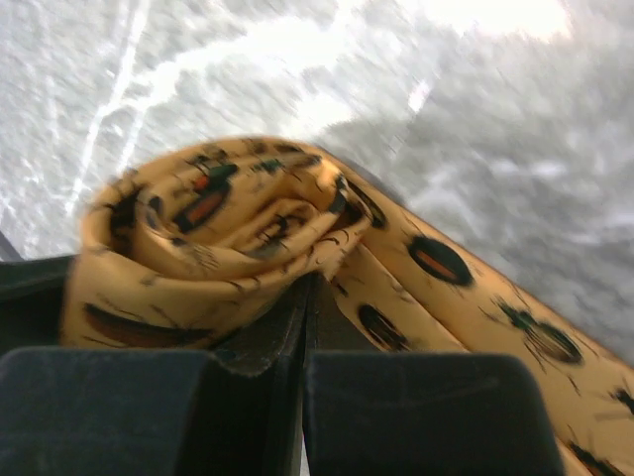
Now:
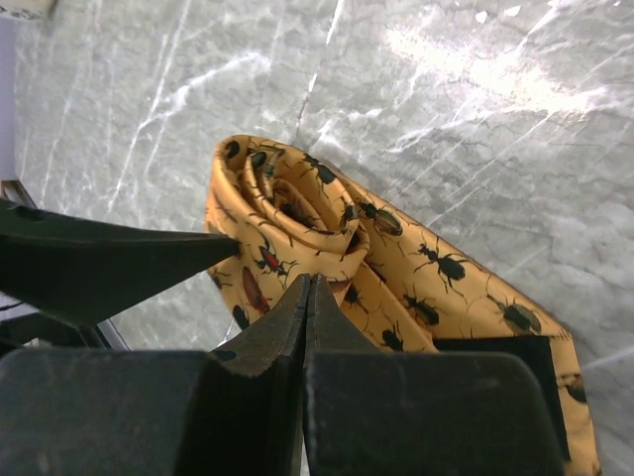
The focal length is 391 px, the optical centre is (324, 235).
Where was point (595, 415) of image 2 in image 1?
out of view
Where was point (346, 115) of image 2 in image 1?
[486, 164]
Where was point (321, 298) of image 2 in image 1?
on the gripper
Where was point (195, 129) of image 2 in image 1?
[193, 133]
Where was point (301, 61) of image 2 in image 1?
[399, 58]
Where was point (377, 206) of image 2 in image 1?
[538, 321]
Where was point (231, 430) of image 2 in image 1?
on the gripper
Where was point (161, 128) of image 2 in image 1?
[137, 121]
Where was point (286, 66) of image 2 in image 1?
[368, 62]
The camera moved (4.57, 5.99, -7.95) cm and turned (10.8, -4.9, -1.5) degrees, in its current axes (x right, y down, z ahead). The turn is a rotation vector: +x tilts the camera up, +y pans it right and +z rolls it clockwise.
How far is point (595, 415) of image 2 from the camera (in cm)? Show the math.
In image 1: out of view, so can't triangulate
Depth ≈ 13.8 cm
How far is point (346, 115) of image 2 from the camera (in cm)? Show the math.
In image 1: (486, 164)
Lens distortion: small
Without the rotation = (486, 164) rotated by (-10.8, 4.9, 1.5) degrees = (525, 242)
Disparity in x = 525 − 346 = 179 px
Pixels from centre = 525 − 324 = 201 px
Depth = (focal length × move right − pixels from centre × move ahead) ÷ disparity = (391 × 4.57 − 201 × (-7.95)) ÷ 179 = (1786.87 − (-1597.95)) ÷ 179 = 3384.82 ÷ 179 = 18.9 cm
